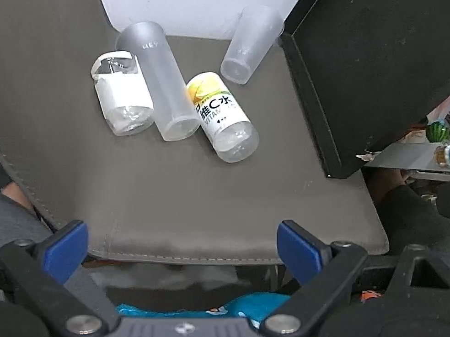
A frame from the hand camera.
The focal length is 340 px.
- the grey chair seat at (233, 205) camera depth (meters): 0.42
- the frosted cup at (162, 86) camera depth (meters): 0.46
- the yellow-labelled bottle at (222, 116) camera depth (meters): 0.44
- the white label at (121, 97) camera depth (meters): 0.43
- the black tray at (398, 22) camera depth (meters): 0.39
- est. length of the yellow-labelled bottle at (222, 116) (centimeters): 14
